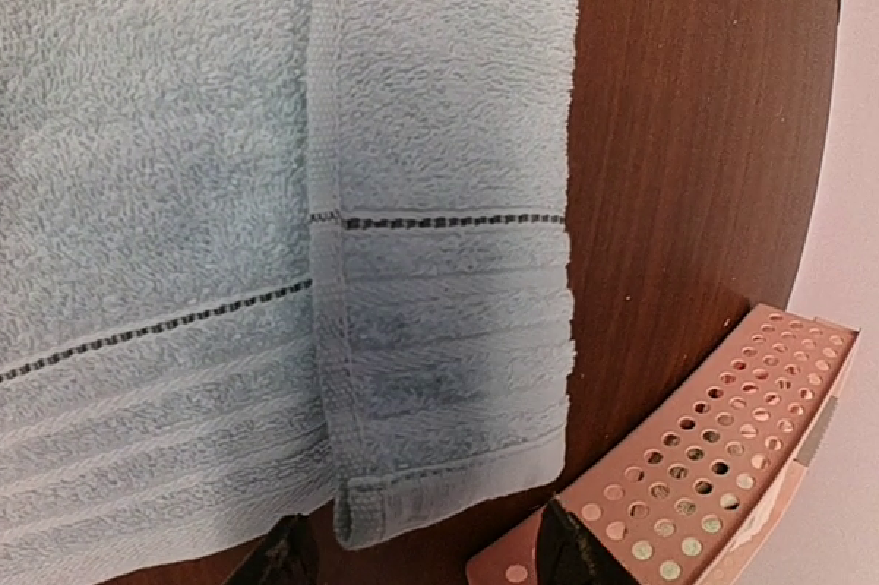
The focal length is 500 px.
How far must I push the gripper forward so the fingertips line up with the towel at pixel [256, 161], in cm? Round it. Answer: 4cm along the approach axis.
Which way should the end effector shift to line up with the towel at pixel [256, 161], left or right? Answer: Left.
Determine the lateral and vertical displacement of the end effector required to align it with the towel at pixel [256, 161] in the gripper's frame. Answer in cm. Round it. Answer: Shift 4cm to the left and 7cm up.
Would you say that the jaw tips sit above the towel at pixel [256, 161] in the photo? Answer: No.
